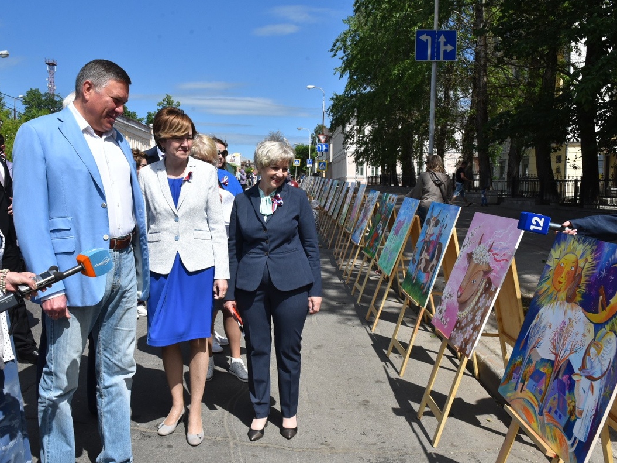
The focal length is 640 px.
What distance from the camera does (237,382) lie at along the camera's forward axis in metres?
5.20

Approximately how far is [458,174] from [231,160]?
16427 millimetres

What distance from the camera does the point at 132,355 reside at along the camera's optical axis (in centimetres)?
345

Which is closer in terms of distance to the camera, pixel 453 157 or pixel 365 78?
pixel 365 78

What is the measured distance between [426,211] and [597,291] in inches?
277

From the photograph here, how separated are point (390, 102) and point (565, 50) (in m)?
8.97

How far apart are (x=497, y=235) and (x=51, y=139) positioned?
287 cm

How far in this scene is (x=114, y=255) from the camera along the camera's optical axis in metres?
3.24

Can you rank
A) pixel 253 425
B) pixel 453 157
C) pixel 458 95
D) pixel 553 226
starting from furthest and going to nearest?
pixel 453 157
pixel 458 95
pixel 253 425
pixel 553 226

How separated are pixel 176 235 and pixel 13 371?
4.09ft

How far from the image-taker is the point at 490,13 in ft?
88.3

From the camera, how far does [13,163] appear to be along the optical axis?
120 inches

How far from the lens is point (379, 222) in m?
8.48

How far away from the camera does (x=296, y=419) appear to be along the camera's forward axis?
14.2 ft

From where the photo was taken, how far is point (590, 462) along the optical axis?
3590 millimetres

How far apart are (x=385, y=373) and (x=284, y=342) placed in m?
1.79

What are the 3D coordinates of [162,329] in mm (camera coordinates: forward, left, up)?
(3820, 883, -595)

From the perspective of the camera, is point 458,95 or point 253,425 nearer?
point 253,425

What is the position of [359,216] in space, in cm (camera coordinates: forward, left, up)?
(1062, -85, 25)

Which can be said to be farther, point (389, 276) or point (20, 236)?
point (389, 276)

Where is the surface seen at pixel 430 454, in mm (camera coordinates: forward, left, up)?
(3965, -758, -1384)

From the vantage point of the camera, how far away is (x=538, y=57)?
21.3 metres

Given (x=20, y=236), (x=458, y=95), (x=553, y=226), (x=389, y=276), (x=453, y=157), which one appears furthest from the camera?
(x=453, y=157)
